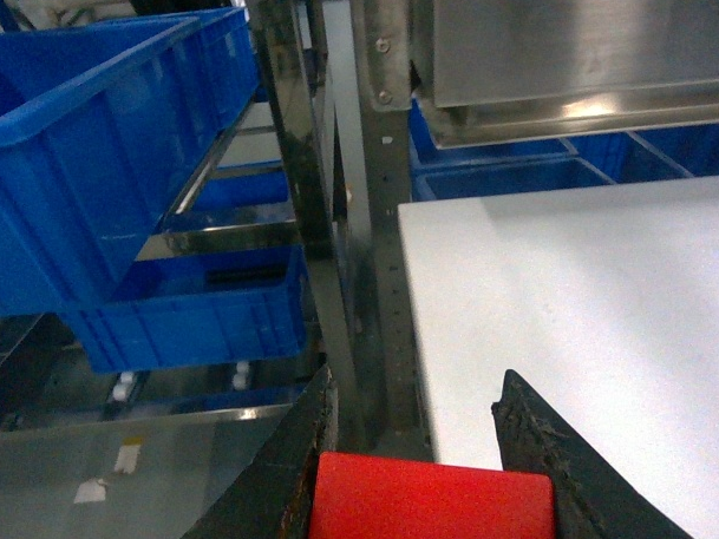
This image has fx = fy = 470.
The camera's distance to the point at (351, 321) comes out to 0.701 m.
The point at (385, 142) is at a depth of 0.530 m.
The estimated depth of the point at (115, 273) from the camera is 0.438 m.
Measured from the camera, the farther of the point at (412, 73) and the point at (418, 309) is the point at (412, 73).
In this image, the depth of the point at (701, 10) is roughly 0.306 m.
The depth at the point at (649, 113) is 0.369 m.
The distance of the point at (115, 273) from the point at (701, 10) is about 0.500 m.
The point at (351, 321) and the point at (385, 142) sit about 0.281 m from each other.
